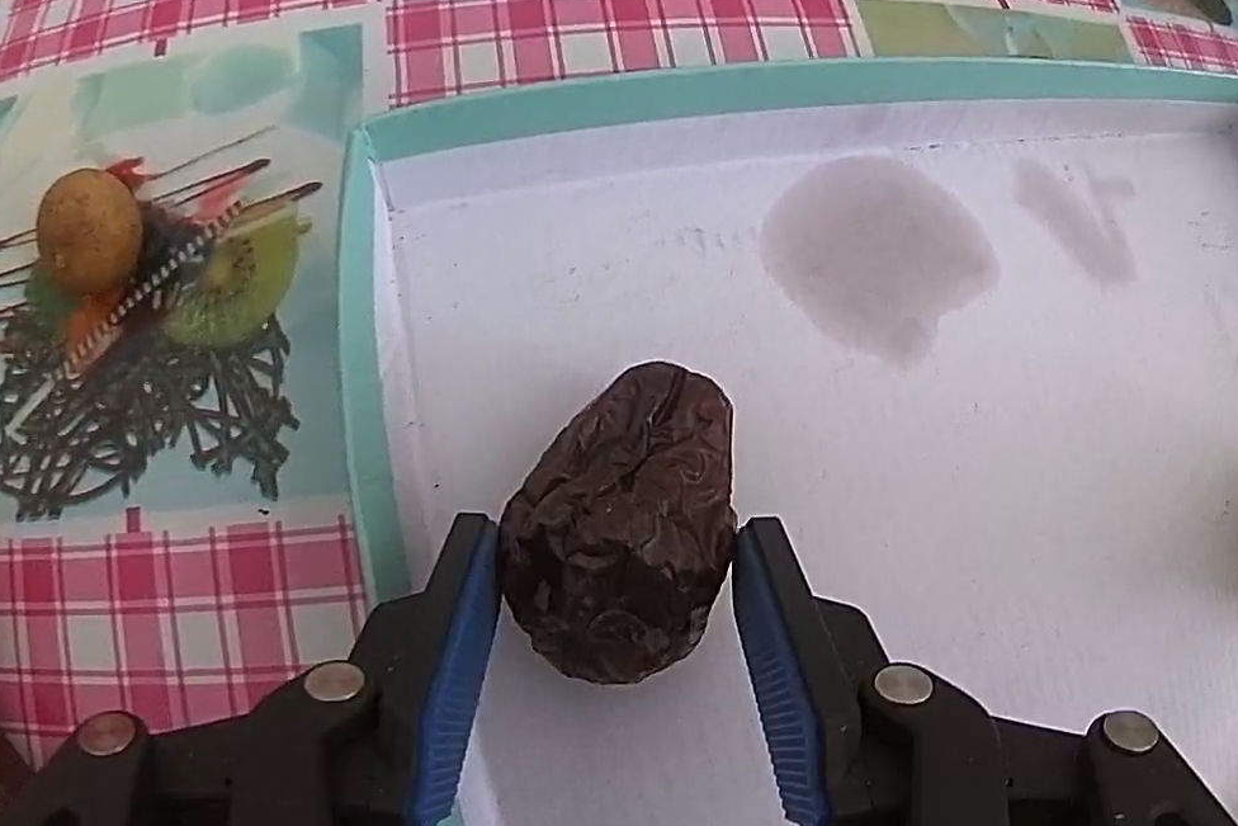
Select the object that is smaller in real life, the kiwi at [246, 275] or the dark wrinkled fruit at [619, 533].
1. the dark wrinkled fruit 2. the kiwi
2.
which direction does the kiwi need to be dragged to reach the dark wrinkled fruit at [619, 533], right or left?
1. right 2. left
1.
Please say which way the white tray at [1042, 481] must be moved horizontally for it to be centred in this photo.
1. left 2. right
1.
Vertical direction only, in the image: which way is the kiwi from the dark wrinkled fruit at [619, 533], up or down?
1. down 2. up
2.
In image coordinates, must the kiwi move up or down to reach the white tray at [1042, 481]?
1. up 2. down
2.
